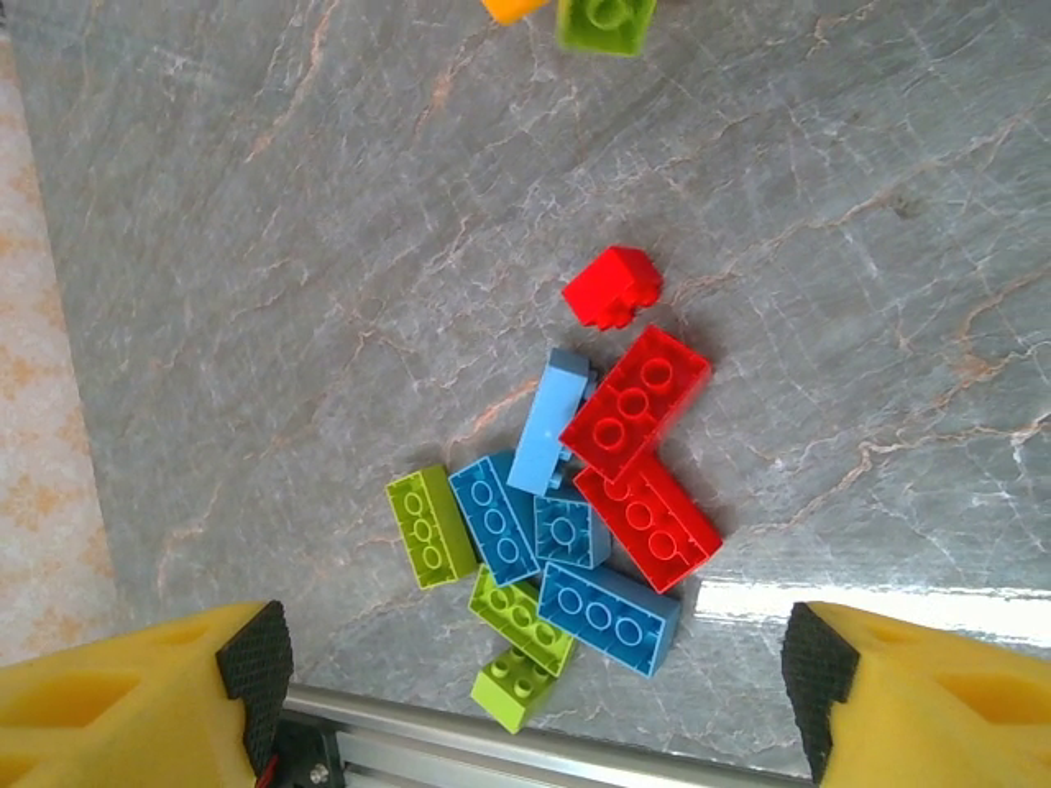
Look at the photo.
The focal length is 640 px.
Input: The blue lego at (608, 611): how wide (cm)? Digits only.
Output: 4
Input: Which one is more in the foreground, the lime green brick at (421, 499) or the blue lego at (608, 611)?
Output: blue lego
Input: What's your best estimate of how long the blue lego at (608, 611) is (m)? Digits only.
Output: 0.07
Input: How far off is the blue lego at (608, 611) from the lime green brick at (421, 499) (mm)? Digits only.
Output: 124
